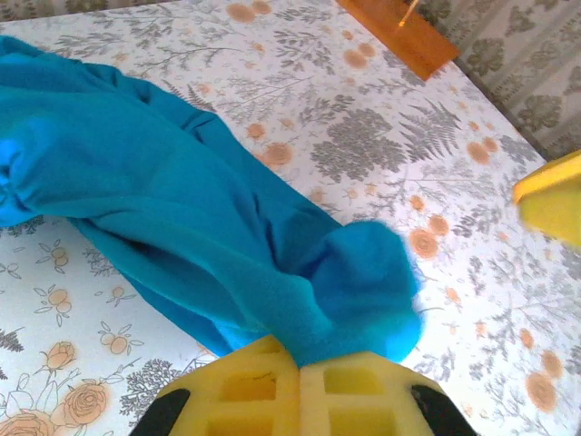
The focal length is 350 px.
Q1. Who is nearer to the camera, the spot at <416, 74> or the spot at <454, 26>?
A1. spot at <416, 74>

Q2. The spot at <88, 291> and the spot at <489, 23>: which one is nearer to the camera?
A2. spot at <88, 291>

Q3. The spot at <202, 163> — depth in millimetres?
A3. 305

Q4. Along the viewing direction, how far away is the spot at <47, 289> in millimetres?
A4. 275

